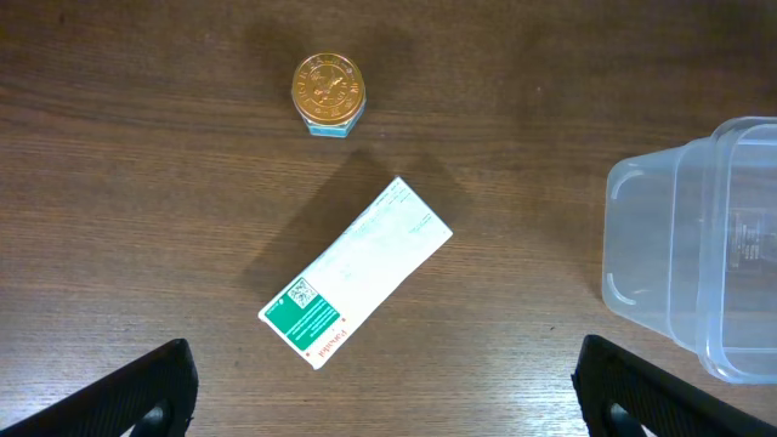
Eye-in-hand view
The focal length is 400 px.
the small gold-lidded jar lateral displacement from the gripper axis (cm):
3.4 left
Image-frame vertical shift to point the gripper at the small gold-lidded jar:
up
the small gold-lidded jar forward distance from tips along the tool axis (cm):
15.7
